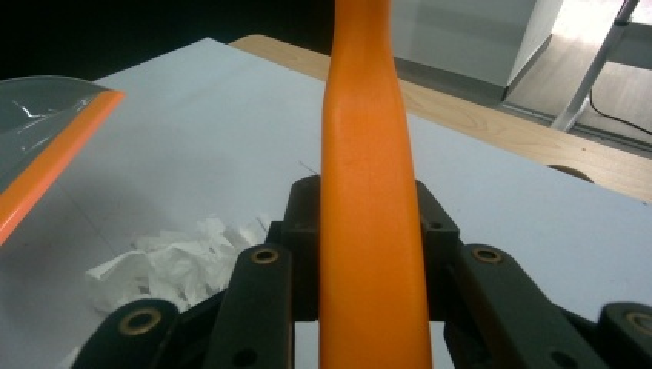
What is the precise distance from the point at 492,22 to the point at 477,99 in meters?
0.319

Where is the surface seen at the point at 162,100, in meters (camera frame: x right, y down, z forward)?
(-0.202, -0.103, 0.411)

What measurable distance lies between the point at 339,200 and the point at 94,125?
199mm

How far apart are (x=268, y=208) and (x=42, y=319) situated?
0.541 ft

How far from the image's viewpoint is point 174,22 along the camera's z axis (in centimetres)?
56.4

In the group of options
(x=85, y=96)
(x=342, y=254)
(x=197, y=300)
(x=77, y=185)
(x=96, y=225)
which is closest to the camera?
(x=342, y=254)

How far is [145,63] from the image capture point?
0.488 m

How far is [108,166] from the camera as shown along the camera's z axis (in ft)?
1.064

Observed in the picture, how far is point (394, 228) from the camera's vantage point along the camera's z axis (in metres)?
0.075

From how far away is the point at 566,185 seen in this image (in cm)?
28.3

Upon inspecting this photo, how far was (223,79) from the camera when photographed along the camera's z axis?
0.445 meters

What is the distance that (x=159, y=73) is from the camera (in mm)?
465

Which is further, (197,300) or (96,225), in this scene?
(96,225)

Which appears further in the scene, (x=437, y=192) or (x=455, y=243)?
(x=437, y=192)

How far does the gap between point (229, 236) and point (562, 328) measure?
168 mm

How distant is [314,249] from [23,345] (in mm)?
237

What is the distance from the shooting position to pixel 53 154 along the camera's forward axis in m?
0.181

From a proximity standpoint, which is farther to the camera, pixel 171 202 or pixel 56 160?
pixel 171 202

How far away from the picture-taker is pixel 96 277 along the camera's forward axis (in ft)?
0.558

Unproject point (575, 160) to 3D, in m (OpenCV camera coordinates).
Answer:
(0.252, -0.024, 0.334)

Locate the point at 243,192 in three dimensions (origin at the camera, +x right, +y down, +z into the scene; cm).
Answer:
(-7.1, 0.8, 29.3)

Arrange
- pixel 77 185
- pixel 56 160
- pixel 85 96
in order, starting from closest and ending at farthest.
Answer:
pixel 56 160
pixel 85 96
pixel 77 185

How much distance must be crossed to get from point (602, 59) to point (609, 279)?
145.3cm
